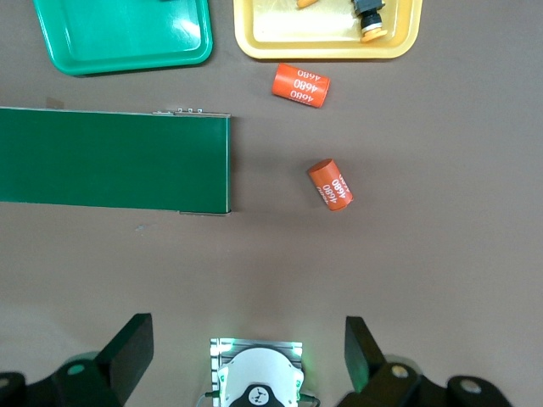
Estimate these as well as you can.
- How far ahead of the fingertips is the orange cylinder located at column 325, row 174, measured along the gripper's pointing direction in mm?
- Looking down the gripper's axis, the fingertips are behind the orange cylinder located at column 325, row 174 by 378 mm.
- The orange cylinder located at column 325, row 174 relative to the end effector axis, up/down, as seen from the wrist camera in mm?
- From the hand camera's perspective, the orange cylinder located at column 325, row 174 is offset from the gripper centerline by 66 mm up.
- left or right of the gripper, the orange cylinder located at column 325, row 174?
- In this image, the orange cylinder located at column 325, row 174 sits on the gripper's right.
